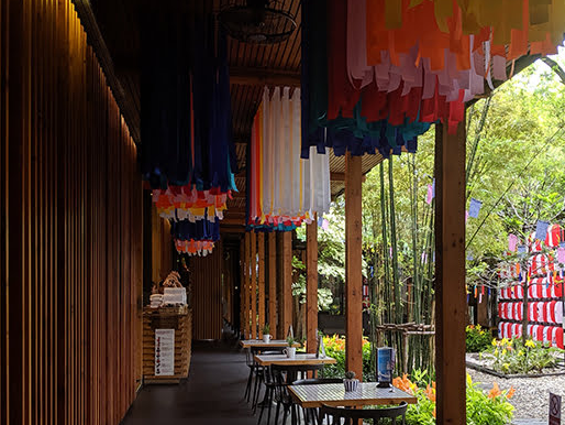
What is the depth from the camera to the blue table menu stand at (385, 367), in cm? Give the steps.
Opposite edges: (385, 346), (385, 387)
Physical size across the view ~ 27.9 cm
Apparent size = 387 - 346 = 41 px
Focal length ~ 670 px
Distance = focal length * physical size / apparent size = 670 * 27.9 / 41 = 455.9 cm
